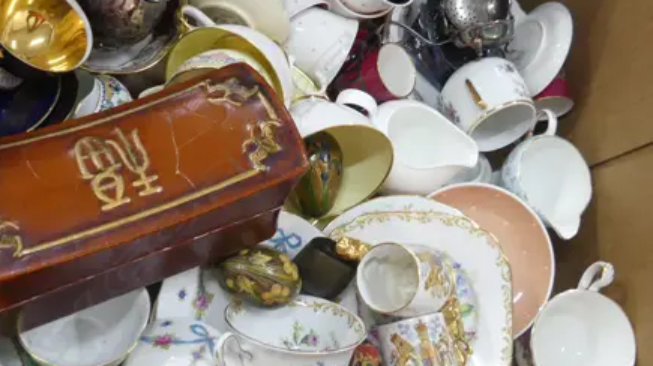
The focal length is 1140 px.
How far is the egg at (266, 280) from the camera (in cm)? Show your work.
Opposite edges: (222, 276), (300, 276)
True span ≈ 5.3 cm
Span in the image = 300 - 222 = 78 px
Depth = focal length × true span / span in the image = 1140 × 5.3 / 78 = 77.5 cm
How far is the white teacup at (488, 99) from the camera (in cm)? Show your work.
Opposite edges: (461, 67), (518, 140)
True span ≈ 7.0 cm
Span in the image = √((518 - 461)² + (140 - 67)²) = 93 px
Depth = focal length × true span / span in the image = 1140 × 7.0 / 93 = 85.8 cm
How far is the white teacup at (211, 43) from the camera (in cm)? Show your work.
Opposite edges: (166, 59), (292, 85)
True span ≈ 9.3 cm
Span in the image = √((292 - 166)² + (85 - 59)²) = 129 px
Depth = focal length × true span / span in the image = 1140 × 9.3 / 129 = 82.2 cm
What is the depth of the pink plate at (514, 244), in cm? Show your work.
Opposite edges: (440, 188), (526, 331)
True span ≈ 12.4 cm
Span in the image = √((526 - 440)² + (331 - 188)²) = 167 px
Depth = focal length × true span / span in the image = 1140 × 12.4 / 167 = 84.6 cm
